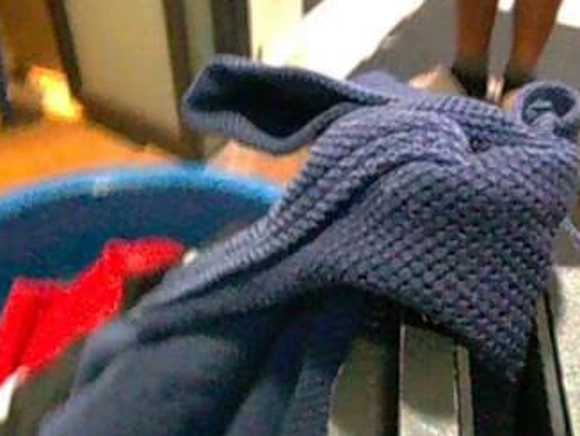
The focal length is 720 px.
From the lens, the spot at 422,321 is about 78 millimetres away.
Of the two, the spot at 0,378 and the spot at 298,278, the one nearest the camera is the spot at 298,278.
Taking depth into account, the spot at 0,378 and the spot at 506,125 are 409 millimetres apart.
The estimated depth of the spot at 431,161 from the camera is 77 millimetres.
